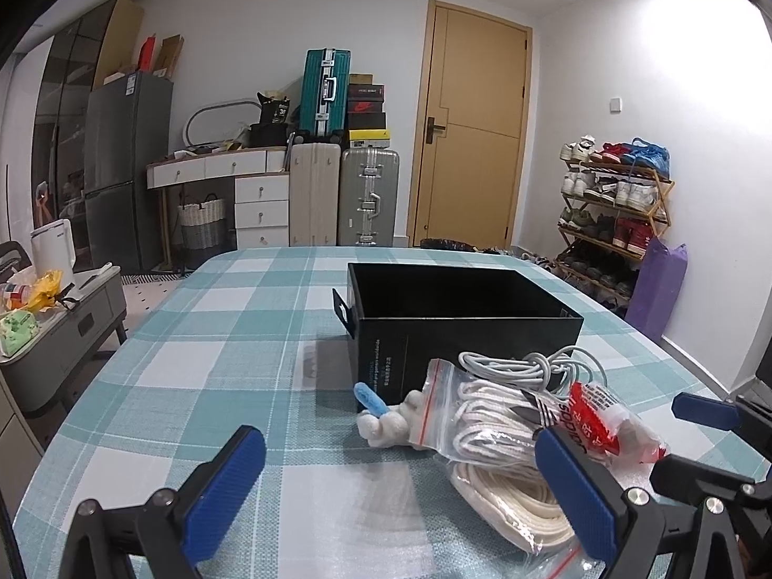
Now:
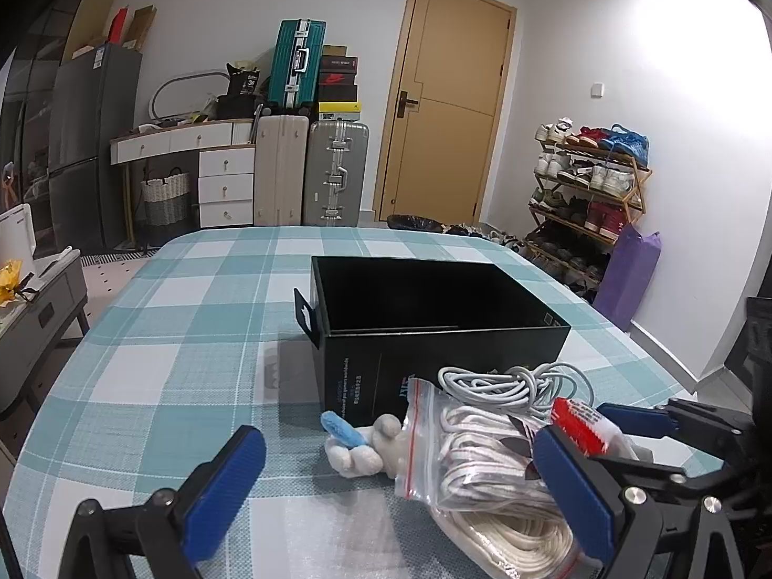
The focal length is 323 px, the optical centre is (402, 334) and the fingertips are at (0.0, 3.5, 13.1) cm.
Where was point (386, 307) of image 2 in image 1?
[414, 303]
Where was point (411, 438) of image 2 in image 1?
[428, 402]
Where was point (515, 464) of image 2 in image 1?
[524, 428]
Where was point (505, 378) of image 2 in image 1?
[521, 363]
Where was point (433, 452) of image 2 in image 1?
[447, 414]
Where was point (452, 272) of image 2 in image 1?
[474, 276]
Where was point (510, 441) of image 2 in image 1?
[521, 409]
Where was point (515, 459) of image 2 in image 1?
[525, 425]
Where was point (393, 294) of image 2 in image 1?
[421, 296]
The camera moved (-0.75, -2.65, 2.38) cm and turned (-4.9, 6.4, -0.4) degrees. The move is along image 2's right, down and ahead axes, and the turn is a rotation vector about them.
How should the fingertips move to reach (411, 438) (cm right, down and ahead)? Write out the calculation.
In image 1: (428, 402)
Lens distortion: small
With the camera's turn undone = (428, 402) rotated by (4.9, -6.4, 0.4) degrees = (391, 373)
Disparity in y = 373 − 438 = -65 px
Pixels from centre = 373 − 334 = 39 px
Depth = (focal length × move down − pixels from centre × move ahead) / disparity = (323 × (-2.65) − 39 × 2.38) / (-65) = (-855.95 − 92.82) / (-65) = -948.77 / (-65) = 14.6 cm
Right of the camera ≈ 0.4 cm
Down from the camera ≈ 4.9 cm
From the fingertips = (right, down, depth) − fingertips = (0.4, 4.9, 14.6) − (0.0, 3.5, 13.1) = (0.4, 1.4, 1.5) cm
Would closing now pinch that exact spot? maybe
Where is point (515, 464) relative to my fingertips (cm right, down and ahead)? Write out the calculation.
In image 1: (524, 428)
Lens distortion: too large to triangulate
Depth by eye ≈ 13.7 cm
Right of the camera ≈ 5.4 cm
Down from the camera ≈ 6.2 cm
From the fingertips = (right, down, depth) − fingertips = (5.4, 6.2, 13.7) − (0.0, 3.5, 13.1) = (5.4, 2.7, 0.6) cm
Would closing now pinch that exact spot? no
